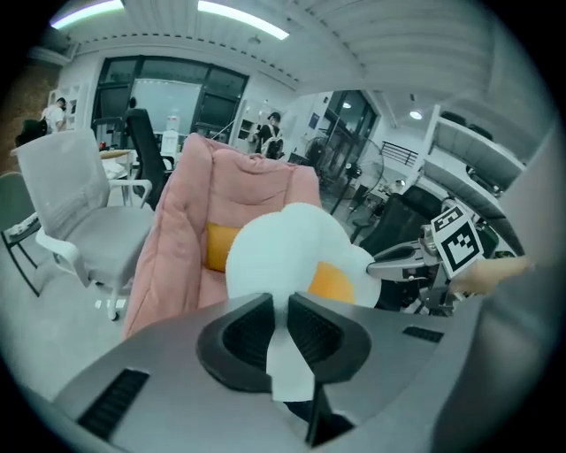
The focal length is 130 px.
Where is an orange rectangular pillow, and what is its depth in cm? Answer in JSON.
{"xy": [221, 246], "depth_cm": 44.1}
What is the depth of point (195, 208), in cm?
41.3
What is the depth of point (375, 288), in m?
0.204
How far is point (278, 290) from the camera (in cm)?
10.7
